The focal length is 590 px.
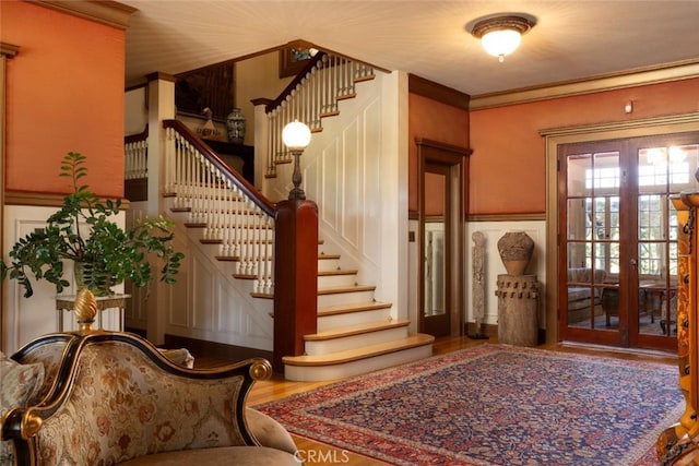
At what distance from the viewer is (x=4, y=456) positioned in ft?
5.13

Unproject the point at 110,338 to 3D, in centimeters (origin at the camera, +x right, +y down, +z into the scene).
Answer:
(-79, 35, 195)

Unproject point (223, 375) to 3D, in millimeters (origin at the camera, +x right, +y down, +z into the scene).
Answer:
(-444, 504, 2061)

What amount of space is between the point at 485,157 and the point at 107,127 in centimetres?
437

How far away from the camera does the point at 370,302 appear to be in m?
5.95

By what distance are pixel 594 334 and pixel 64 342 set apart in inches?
220

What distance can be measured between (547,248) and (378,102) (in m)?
2.46

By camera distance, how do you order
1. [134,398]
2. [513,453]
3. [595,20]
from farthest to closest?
[595,20], [513,453], [134,398]

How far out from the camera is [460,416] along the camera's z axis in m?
3.70

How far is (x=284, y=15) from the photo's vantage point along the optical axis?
4449 millimetres

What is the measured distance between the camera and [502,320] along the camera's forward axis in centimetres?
624

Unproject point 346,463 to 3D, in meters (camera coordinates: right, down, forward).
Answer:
(-0.01, 1.17, 2.96)

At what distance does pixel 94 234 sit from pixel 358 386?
7.19 ft

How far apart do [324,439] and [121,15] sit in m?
3.23

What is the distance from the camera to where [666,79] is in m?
5.75

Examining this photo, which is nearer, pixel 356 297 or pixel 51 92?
pixel 51 92

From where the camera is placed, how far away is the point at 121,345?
6.48ft

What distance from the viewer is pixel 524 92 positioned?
21.7 feet

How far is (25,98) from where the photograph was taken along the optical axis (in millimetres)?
3676

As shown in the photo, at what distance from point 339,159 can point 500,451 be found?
402 centimetres

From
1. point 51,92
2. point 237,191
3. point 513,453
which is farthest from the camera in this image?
point 237,191

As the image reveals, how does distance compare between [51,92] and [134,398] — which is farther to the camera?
[51,92]
